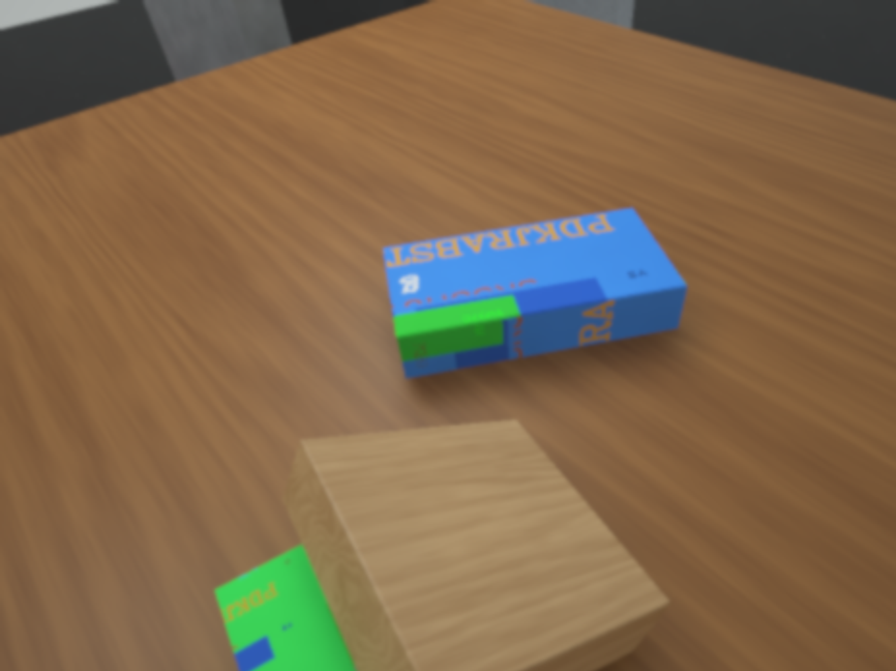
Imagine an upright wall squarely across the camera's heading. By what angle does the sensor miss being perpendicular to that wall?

about 47°

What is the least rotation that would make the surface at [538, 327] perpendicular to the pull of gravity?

about 90°

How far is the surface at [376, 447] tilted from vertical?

about 61°

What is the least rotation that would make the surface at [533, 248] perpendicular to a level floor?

about 90°

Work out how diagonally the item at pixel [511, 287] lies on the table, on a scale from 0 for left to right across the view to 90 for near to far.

about 9°

